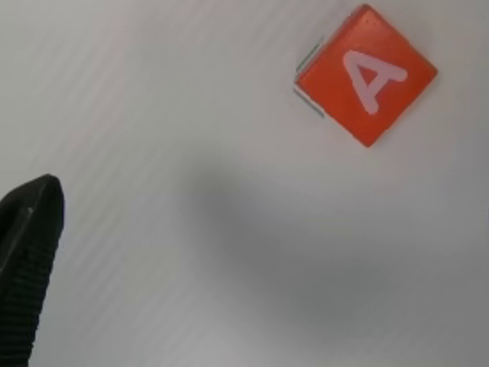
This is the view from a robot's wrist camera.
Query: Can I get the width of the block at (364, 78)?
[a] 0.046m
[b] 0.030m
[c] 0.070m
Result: [b] 0.030m
